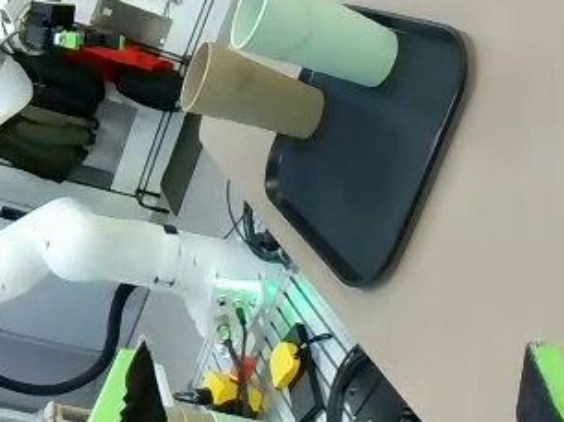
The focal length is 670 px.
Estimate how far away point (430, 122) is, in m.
0.606
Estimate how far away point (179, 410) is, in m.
0.808
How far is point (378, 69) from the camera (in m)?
0.683
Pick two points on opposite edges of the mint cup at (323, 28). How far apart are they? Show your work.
Real size ≈ 17.4 cm
Edges: (237, 4), (397, 50)
Size in the image = √((397 − 237)² + (50 − 4)²) = 166 px
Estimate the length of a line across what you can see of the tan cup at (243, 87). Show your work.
Real size ≈ 17.0 cm
Edges: (187, 74), (323, 106)
Size in the image = √((323 − 187)² + (106 − 74)²) = 140 px
